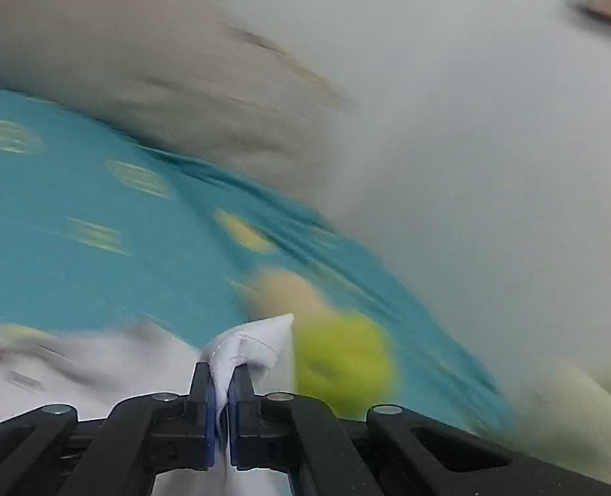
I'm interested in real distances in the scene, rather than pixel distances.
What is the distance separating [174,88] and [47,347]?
1.865 ft

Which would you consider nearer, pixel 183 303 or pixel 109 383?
pixel 109 383

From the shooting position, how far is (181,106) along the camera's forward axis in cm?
75.6

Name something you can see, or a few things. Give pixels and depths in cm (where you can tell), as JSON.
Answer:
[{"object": "pillow", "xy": [163, 86], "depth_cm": 73.4}, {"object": "white shirt", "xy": [257, 340]}]

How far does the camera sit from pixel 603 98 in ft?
2.898

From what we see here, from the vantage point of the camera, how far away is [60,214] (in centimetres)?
42.2

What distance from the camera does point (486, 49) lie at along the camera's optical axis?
3.773 feet

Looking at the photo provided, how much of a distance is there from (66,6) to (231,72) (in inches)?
11.64

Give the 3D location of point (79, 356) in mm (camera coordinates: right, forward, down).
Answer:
(-139, 279, 68)

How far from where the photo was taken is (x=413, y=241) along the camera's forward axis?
3.945ft

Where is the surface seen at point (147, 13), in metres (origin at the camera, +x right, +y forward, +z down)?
(-0.239, 0.696, -0.379)

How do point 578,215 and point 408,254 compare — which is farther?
point 408,254

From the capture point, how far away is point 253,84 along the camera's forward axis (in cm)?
81.7

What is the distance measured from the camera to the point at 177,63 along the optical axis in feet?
2.408

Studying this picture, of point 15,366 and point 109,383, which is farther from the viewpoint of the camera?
point 109,383

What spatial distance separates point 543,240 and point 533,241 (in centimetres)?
2.3

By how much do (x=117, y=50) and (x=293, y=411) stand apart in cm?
73.0

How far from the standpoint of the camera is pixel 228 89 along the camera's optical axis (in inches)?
31.02
